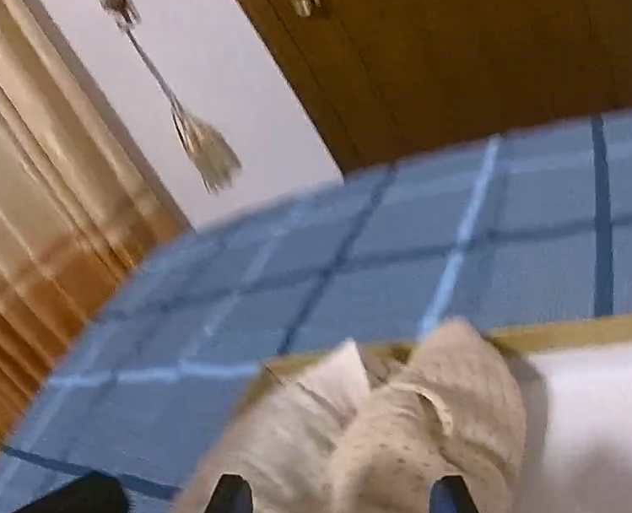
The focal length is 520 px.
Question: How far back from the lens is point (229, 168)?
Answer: The distance from the camera to point (229, 168) comes out to 1.34 m.

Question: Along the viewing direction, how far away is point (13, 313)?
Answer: The range from the camera to point (13, 313) is 1.48 m.

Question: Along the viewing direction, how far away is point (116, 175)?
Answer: The camera is separated from point (116, 175) by 1.30 m.

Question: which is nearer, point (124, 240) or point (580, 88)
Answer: Between point (124, 240) and point (580, 88), the lens is nearest to point (580, 88).

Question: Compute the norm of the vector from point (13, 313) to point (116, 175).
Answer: As the crow flies, point (13, 313) to point (116, 175) is 0.62 m.

